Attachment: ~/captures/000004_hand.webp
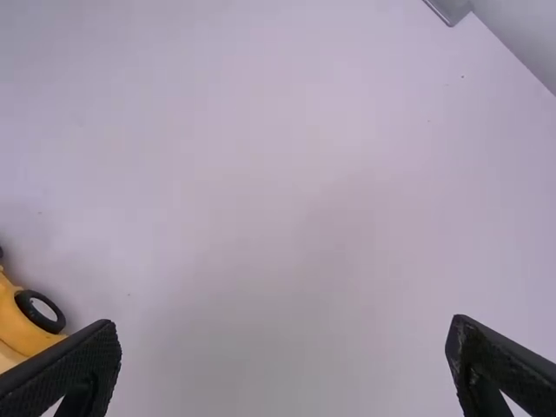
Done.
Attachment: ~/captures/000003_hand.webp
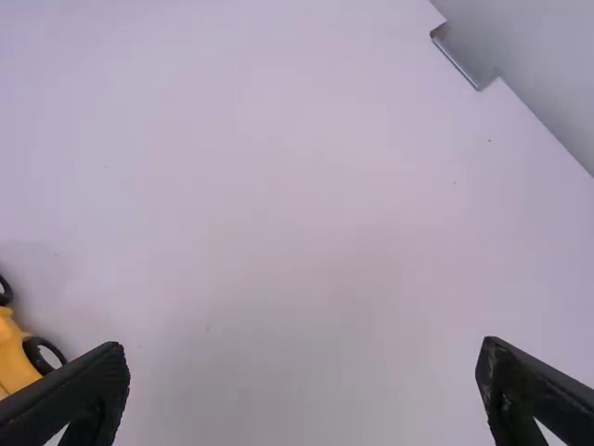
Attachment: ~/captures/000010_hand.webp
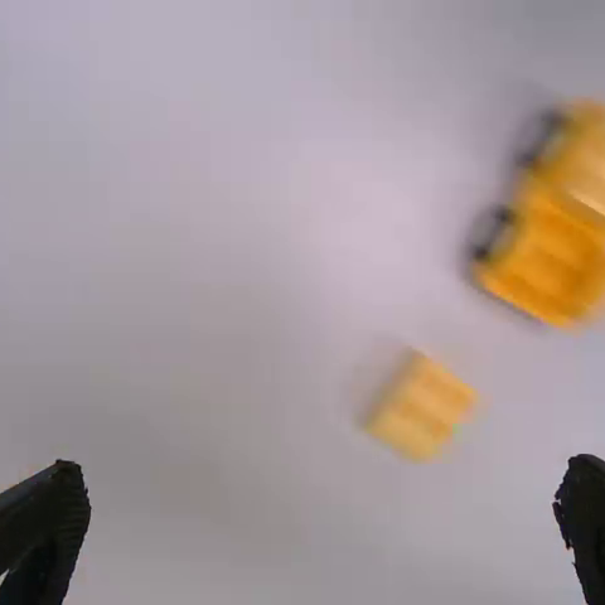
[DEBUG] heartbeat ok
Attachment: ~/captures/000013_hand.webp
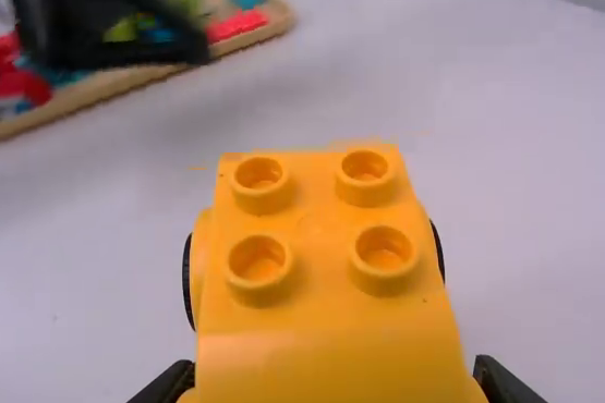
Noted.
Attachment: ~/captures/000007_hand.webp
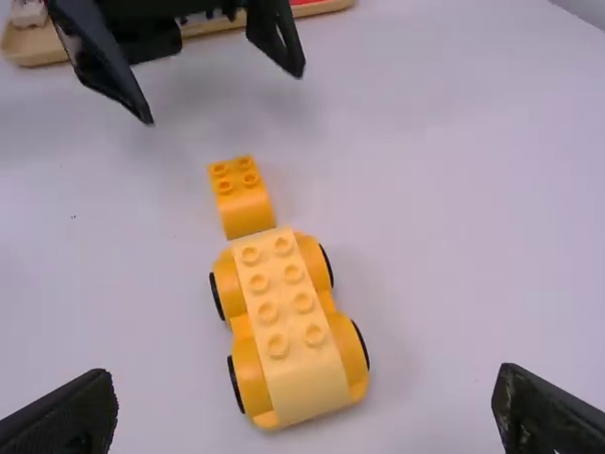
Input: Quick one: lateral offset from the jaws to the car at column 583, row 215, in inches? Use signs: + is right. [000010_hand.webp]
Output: +4.5
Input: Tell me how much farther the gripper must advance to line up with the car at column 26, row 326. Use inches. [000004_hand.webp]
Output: 1.7
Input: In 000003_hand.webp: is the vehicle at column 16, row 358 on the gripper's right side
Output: No
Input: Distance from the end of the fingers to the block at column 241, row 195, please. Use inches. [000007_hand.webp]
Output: 6.4
